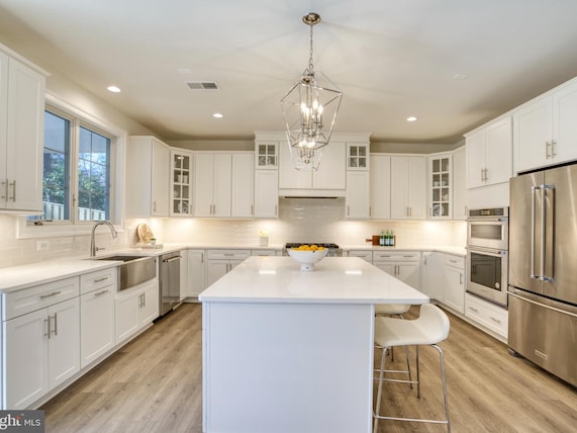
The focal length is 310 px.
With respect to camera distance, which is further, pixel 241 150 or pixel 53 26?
pixel 241 150

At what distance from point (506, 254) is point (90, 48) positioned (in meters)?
4.14

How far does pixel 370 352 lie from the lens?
1.68m

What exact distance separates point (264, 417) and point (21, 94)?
2.71 metres

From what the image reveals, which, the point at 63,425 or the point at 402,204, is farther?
the point at 402,204

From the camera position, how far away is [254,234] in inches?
206

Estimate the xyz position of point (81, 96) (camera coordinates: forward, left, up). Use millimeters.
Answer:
(3247, 2150, 1245)

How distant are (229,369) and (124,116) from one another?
3.68 m

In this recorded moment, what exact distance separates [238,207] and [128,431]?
3.34 meters

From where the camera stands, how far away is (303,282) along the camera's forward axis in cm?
197

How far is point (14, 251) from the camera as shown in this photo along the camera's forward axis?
2.52 meters

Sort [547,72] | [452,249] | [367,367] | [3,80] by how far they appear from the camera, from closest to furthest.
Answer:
[367,367] < [3,80] < [547,72] < [452,249]

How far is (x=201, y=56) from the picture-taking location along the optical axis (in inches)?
101

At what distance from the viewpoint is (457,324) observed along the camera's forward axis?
3798mm

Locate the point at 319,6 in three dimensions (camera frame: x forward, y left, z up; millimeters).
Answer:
(1929, -200, 1328)

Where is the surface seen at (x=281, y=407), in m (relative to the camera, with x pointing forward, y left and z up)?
(1.72, 0.04, -1.07)

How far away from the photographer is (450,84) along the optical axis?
2.95m

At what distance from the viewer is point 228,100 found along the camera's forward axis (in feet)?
11.5

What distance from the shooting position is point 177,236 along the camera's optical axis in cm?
524

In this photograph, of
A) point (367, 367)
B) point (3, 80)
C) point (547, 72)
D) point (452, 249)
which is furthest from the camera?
point (452, 249)

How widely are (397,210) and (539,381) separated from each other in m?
2.81

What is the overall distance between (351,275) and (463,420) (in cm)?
115

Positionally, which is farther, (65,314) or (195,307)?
(195,307)
